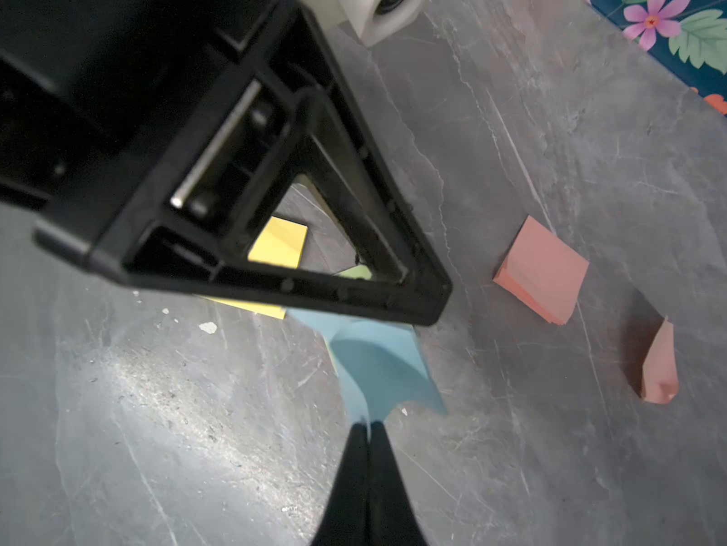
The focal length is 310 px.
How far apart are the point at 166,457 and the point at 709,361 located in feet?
1.669

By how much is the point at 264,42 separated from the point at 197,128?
22 mm

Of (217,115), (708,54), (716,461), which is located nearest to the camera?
(217,115)

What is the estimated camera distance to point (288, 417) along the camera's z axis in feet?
0.820

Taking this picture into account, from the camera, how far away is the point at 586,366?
0.967 ft

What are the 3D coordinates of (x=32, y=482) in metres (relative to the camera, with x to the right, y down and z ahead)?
(-0.239, 0.140, 0.220)

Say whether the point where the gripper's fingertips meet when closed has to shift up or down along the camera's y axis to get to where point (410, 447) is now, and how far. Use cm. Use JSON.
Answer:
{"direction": "down", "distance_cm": 8.8}

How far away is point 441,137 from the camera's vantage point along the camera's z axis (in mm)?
305

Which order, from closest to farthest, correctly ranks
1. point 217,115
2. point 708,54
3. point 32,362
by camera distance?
point 217,115
point 32,362
point 708,54

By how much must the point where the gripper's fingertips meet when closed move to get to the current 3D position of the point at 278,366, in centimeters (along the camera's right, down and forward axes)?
(-7.0, 2.3, 15.8)

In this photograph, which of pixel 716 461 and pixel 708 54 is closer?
pixel 716 461

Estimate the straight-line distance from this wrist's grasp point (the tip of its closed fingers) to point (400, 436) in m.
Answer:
0.185

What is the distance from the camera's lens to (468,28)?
32.8 cm

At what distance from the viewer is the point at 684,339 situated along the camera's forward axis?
0.314 meters

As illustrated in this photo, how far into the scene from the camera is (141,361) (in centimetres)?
24.0

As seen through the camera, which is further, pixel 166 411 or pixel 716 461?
pixel 716 461

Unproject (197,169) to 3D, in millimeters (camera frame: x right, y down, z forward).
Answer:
(-33, -19, 60)

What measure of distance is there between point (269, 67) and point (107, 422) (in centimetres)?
28.2

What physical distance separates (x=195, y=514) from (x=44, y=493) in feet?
0.349

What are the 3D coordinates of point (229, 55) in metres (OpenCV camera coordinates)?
(-0.027, -0.041, 0.061)

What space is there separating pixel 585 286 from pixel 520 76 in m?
0.218

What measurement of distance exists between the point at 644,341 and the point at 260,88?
399 millimetres

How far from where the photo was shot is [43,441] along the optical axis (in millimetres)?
224

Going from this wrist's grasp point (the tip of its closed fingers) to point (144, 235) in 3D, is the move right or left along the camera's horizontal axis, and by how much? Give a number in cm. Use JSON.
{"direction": "left", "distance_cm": 3.8}

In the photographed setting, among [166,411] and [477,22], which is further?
[477,22]

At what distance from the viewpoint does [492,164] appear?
1.014 ft

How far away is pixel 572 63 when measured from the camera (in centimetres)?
34.2
